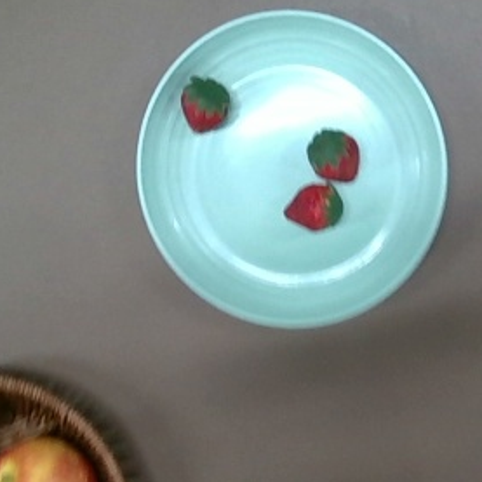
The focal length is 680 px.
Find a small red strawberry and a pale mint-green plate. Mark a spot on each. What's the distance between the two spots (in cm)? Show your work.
Small red strawberry: at (204, 100), depth ≈ 41.6 cm
Pale mint-green plate: at (301, 73), depth ≈ 43.3 cm
Difference across the image ≈ 6.3 cm
Depth difference = 43.3 - 41.6 = 1.7 cm
Distance = √(difference across the image² + depth difference²) = √(6.3² + 1.7²) = 6.5 cm
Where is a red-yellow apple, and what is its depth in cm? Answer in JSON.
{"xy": [42, 477], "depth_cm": 44.5}
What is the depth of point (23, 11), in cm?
44.3
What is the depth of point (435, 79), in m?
0.43
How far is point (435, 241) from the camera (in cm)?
45.4
